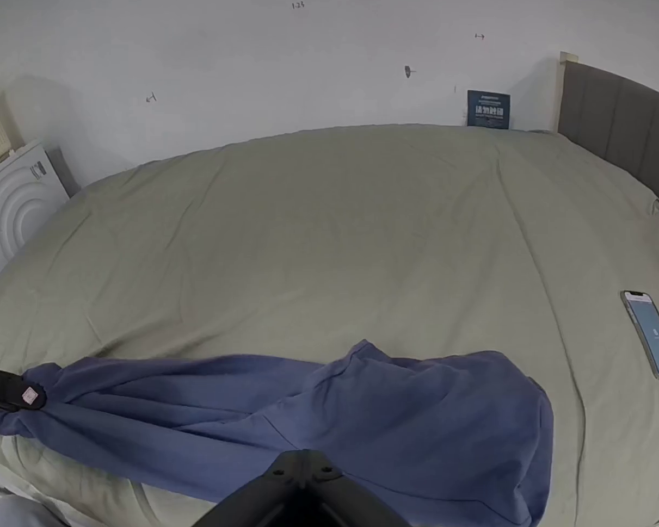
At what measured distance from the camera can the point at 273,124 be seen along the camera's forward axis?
1.112 metres

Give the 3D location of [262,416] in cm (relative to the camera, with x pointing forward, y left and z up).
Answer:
(22.9, 5.5, -12.6)

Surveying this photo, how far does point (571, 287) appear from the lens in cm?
34.4

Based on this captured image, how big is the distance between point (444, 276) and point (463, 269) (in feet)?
0.108

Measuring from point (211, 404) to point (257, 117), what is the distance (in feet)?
3.615

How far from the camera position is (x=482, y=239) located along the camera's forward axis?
0.434 meters

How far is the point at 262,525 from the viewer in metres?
0.054

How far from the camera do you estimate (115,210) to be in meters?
0.734

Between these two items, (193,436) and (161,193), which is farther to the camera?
(161,193)

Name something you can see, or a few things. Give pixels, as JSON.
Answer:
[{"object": "shirt", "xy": [345, 414]}, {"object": "phone", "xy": [651, 340]}]

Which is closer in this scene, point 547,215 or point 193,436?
point 193,436

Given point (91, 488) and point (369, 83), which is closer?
point (91, 488)

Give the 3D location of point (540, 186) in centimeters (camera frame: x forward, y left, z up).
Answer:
(55.3, -44.1, 18.0)

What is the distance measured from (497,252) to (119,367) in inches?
20.07

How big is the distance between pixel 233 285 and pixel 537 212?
0.524 m

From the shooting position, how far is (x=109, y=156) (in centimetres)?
116.7

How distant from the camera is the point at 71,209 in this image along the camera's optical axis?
88.4cm

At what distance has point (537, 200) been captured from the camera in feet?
1.666
